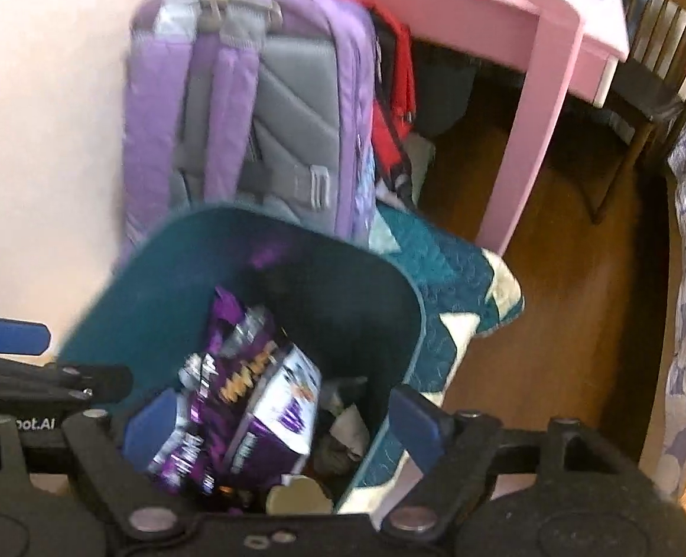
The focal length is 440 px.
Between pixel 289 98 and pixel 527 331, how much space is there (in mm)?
841

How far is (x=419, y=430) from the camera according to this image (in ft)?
0.368

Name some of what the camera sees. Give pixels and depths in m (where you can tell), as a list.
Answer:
- purple box (277,414): 0.280 m
- teal quilt (448,289): 0.619 m
- pink desk (531,42): 0.470 m
- wooden chair (666,59)
- bin (151,289): 0.334 m

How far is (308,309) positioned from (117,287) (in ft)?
0.561

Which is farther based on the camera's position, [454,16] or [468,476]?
[454,16]

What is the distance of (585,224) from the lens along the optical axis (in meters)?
1.199

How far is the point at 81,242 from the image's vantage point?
0.545 meters

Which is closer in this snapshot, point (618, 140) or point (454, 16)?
point (454, 16)

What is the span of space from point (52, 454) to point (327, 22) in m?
0.398

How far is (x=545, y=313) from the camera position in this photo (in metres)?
1.033

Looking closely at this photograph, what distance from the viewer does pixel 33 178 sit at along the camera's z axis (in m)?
0.431

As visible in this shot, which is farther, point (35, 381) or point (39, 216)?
point (39, 216)

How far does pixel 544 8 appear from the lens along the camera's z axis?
41.2 cm

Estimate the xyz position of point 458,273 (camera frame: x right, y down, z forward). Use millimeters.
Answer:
(171, -8, 635)

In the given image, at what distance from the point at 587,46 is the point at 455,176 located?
0.851 meters

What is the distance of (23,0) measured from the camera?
0.305 m

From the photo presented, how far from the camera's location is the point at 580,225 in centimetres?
119.9

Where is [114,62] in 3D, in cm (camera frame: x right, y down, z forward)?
(-28.5, -28.3, 46.1)
